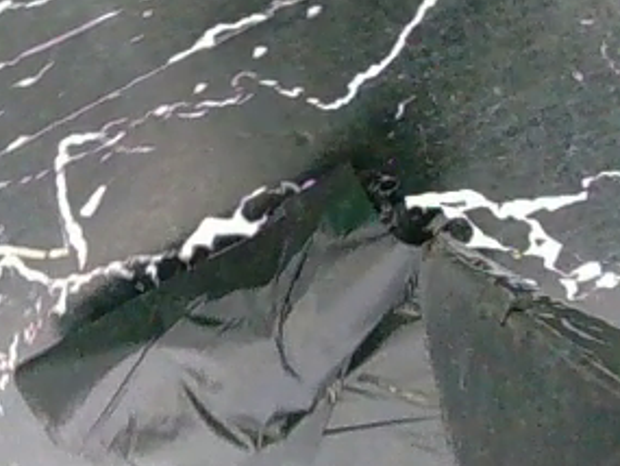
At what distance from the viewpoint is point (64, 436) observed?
0.739ft

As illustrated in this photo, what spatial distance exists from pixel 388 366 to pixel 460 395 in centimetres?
8.4

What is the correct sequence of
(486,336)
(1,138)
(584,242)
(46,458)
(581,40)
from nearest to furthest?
1. (486,336)
2. (581,40)
3. (584,242)
4. (1,138)
5. (46,458)

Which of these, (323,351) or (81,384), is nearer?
(323,351)

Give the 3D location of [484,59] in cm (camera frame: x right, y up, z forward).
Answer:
(3.4, 3.5, 17.1)

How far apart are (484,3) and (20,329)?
0.159 m

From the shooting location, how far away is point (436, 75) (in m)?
0.175

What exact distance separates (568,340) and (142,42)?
4.72 inches

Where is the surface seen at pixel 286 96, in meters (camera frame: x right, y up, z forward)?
(-0.005, 0.030, 0.185)

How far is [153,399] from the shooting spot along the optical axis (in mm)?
204

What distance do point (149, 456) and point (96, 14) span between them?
10.9 cm

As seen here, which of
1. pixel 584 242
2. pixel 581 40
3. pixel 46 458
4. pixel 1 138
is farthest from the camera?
pixel 46 458

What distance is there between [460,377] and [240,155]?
3.26 inches

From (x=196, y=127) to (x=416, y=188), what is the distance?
0.168 ft

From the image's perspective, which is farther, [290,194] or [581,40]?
[290,194]

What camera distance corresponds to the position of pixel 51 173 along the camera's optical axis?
0.211m

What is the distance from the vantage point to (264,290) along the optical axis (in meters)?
0.177

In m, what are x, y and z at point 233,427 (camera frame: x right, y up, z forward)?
(-0.018, -0.044, 0.199)

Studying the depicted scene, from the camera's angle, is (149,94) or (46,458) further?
(46,458)

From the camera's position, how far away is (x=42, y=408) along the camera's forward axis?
22.8 centimetres

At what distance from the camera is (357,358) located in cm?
21.8

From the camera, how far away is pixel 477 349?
0.125 metres

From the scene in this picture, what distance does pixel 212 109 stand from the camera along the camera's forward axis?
19.1 centimetres
